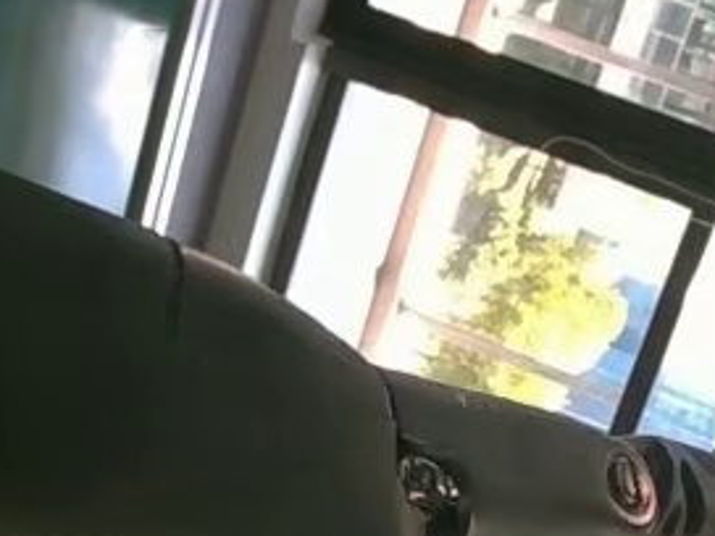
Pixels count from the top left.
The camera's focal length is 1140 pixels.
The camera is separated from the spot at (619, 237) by 2.26 m.
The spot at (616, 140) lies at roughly 2.22 m from the camera.
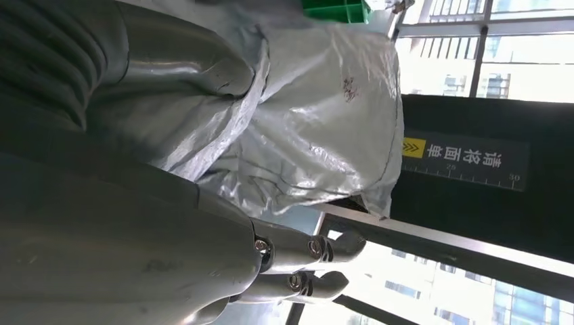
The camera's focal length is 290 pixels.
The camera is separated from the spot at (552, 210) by 0.22 m.
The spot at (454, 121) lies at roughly 0.29 m from the camera.
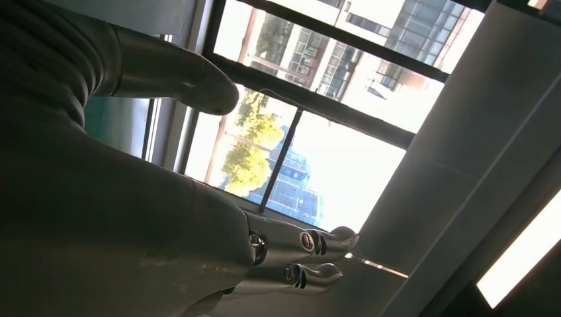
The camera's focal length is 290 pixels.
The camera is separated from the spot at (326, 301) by 2.59 m.
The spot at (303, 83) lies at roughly 2.25 m from the camera.
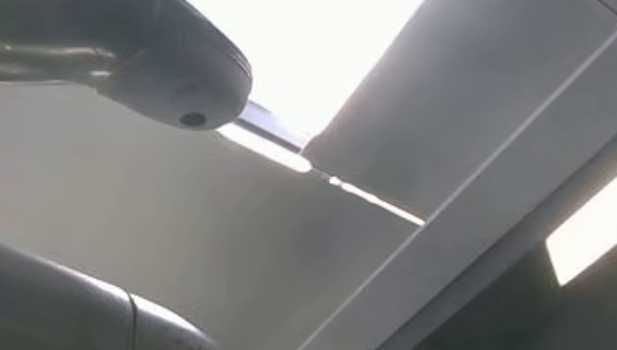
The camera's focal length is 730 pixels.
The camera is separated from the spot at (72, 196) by 2.70 m.
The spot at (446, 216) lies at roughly 2.64 m from the camera.
